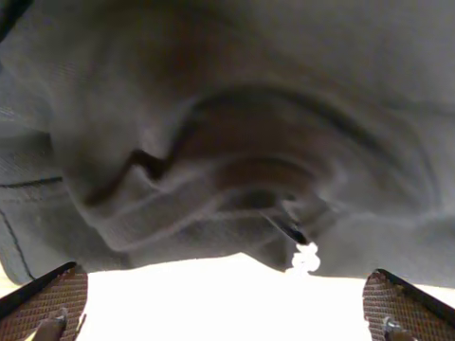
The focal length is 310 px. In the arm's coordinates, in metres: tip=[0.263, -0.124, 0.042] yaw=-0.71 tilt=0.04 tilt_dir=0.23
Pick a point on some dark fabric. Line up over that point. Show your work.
Dark fabric: at (135, 118)
Going straight down, the gripper lands at: (224, 218)
Gap right in the picture ≈ -0.031 m
Gap up in the picture ≈ 0.042 m
Picture right, in the arm's axes = (cos(yaw), sin(yaw)) = (cos(-0.71), sin(-0.71)) = (0.758, -0.652)
Picture up, in the arm's axes = (-sin(yaw), cos(yaw)) = (0.652, 0.758)
Move = gap right × picture right + gap up × picture up = -0.031 × (0.758, -0.652) + 0.042 × (0.652, 0.758) = (0.004, 0.052) m
Target = tip + move = (0.263, -0.124) + (0.004, 0.052) = (0.267, -0.072) m
Distance to move = √(0.004² + 0.052²) = 0.052 m
Lined up to begin with (within 0.02 m)? 0.052 ≥ 0.02, so no
